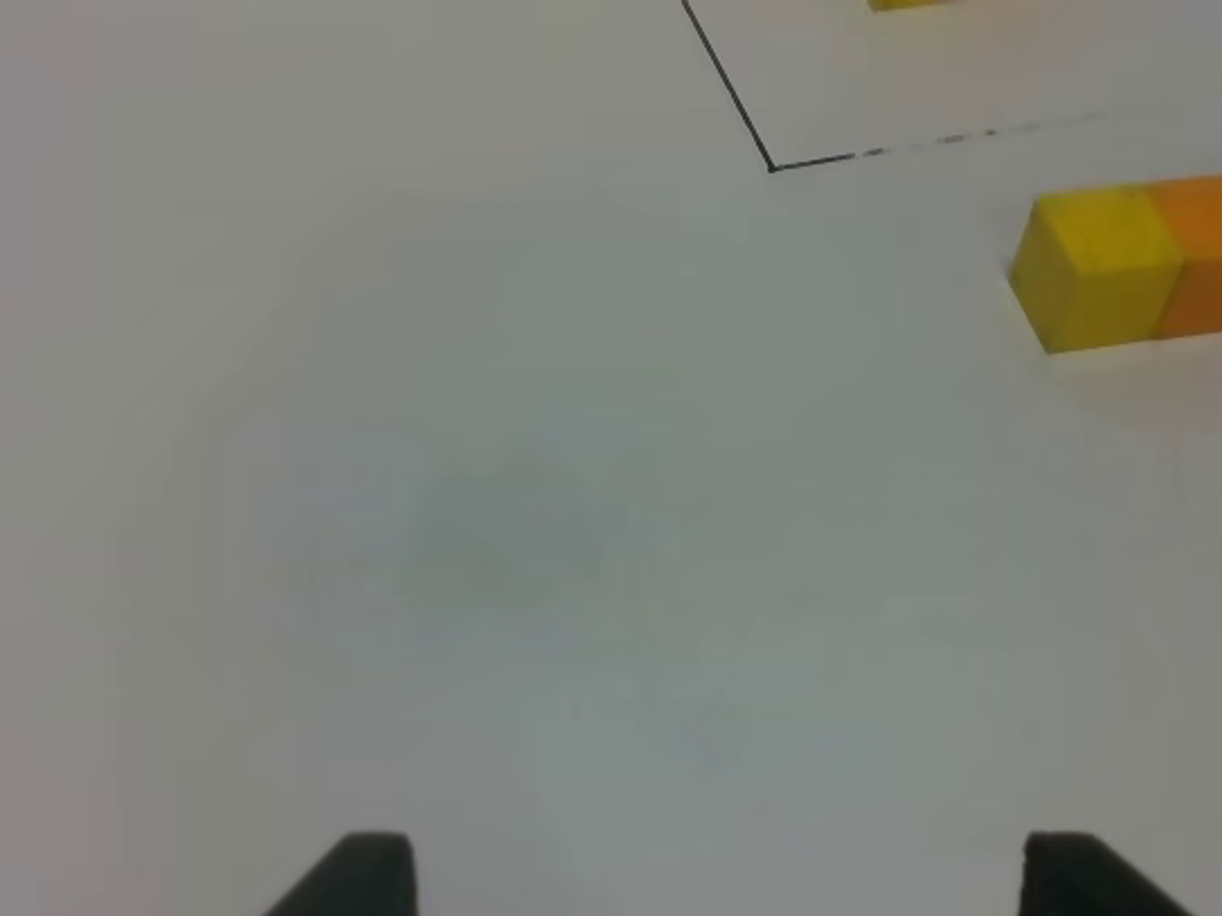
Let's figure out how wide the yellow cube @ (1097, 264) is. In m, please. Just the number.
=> 0.06
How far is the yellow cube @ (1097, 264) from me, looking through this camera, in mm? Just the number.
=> 452
